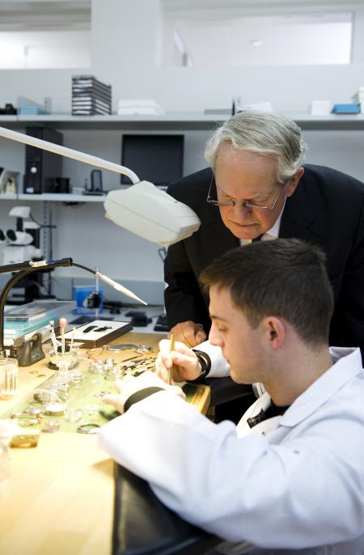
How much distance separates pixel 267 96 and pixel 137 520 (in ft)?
9.84

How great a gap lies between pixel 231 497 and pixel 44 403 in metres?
0.60

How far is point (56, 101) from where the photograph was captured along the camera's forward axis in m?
3.53

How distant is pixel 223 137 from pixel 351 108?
1892 mm

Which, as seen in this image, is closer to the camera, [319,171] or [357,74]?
[319,171]

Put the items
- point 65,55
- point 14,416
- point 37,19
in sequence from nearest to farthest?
1. point 14,416
2. point 37,19
3. point 65,55

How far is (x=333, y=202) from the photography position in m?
1.61

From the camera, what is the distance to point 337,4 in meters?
3.29

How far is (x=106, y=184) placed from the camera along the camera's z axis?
11.5 ft

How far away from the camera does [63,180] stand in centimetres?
332

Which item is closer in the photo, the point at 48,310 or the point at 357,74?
the point at 48,310

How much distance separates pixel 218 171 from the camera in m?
1.30

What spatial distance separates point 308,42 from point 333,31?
40 centimetres

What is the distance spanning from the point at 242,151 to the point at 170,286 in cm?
81

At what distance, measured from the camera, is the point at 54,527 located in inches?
29.9

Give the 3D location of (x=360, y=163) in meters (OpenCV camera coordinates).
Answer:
(1.10, -0.70, 3.29)

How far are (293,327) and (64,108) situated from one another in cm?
299

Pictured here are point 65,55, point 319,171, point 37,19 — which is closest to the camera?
point 319,171

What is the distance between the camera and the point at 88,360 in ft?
5.04

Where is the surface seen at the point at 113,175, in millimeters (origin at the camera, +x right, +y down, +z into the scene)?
(-449, -667, 3506)

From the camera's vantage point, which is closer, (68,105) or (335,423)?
(335,423)

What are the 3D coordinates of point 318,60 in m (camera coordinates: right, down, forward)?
(1.36, -2.17, 5.33)

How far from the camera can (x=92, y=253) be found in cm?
362
